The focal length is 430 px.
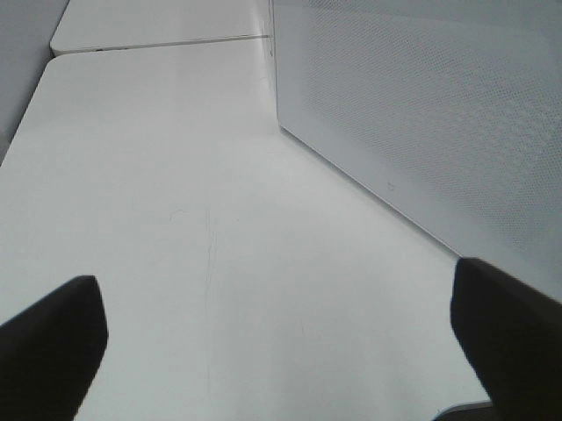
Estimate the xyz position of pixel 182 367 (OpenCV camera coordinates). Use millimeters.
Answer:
(-79, 144, 355)

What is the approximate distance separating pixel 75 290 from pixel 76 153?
0.471 m

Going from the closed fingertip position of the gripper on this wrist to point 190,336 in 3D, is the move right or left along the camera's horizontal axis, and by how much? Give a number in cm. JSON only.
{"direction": "left", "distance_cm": 7.6}

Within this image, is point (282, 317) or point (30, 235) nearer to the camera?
point (282, 317)

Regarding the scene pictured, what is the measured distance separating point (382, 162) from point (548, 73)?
0.175 m

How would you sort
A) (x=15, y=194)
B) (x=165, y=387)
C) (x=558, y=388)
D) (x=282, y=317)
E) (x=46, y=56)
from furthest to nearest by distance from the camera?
1. (x=46, y=56)
2. (x=15, y=194)
3. (x=282, y=317)
4. (x=165, y=387)
5. (x=558, y=388)

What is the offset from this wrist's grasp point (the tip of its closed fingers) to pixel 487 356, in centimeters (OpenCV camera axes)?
(5.0, 0.8, -1.5)

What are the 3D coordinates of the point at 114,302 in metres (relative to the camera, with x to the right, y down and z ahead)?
(-0.149, 0.101, 0.396)

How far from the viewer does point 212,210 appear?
461 mm

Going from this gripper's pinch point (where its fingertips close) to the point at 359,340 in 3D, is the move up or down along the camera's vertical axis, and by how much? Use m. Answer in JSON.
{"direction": "down", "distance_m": 0.093}

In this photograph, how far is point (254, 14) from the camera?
0.736m

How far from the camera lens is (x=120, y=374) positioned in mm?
353

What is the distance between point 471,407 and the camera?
1.074ft

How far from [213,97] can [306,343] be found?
0.358 metres

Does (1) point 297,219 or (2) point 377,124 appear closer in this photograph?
(2) point 377,124

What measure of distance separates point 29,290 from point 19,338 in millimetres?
375

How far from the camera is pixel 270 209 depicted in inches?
18.09

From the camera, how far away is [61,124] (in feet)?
1.854

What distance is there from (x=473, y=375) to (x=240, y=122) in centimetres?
37.4

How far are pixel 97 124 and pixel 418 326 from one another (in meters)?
0.448

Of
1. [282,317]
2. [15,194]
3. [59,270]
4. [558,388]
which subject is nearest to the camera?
[558,388]

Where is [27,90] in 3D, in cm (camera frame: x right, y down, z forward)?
(-35.3, -14.1, 61.4)

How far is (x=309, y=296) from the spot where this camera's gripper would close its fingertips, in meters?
0.279

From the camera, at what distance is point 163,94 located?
60.0 cm

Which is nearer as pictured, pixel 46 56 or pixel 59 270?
pixel 59 270

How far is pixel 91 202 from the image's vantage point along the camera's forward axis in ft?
1.562

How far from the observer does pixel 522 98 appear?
0.896 feet
